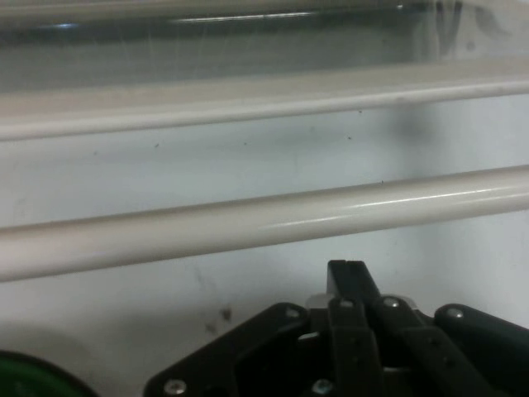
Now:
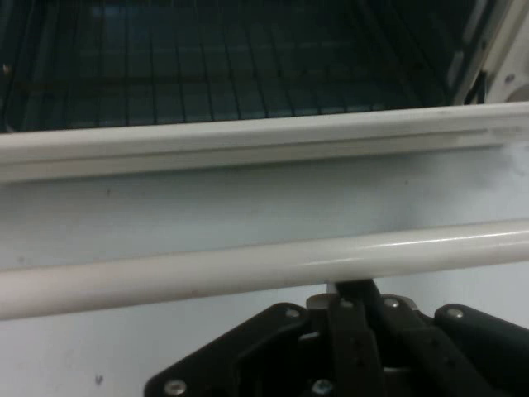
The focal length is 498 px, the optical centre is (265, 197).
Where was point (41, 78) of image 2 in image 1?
out of view
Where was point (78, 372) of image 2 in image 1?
[28, 219]
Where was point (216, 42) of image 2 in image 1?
out of view
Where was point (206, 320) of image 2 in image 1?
[166, 172]
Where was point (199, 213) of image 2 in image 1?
[158, 71]
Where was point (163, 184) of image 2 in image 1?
[117, 43]
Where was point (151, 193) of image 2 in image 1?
[105, 51]
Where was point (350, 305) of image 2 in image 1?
on the gripper
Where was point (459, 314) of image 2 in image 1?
on the gripper
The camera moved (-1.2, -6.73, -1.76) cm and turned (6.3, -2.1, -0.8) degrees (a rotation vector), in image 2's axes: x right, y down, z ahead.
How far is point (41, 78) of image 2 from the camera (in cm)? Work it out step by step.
Same point in image 1: out of view, so can't triangulate
Depth ≈ 49.3 cm
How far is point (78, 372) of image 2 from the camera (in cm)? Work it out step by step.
Same point in image 1: (28, 219)
Lens distortion: small
Without the rotation = (28, 219) rotated by (-6.3, 2.1, 0.8) degrees = (47, 270)
Disparity in y = 270 - 372 = -102 px
Pixels from centre = 270 - 197 = 73 px
Depth = (focal length * move down - pixels from centre * move ahead) / disparity = (498 * (-6.73) - 73 * (-1.76)) / (-102) = (-3351.54 - (-128.48)) / (-102) = -3223.06 / (-102) = 31.6 cm
